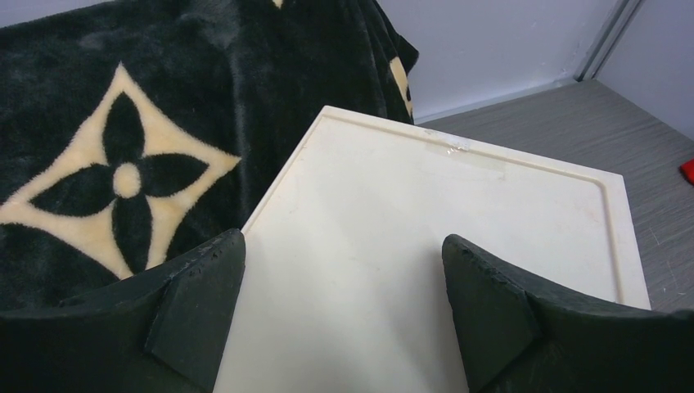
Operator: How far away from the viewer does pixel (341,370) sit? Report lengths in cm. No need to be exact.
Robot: about 12 centimetres
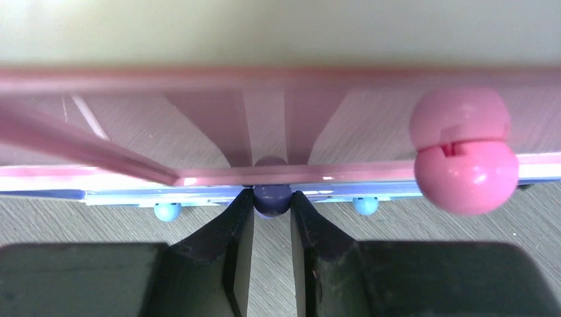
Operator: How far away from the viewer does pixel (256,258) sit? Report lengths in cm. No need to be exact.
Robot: about 25 centimetres
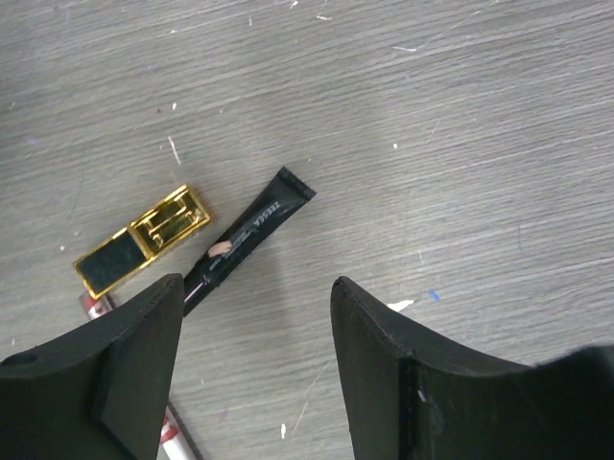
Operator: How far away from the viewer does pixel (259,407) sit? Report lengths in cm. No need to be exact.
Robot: about 23 centimetres
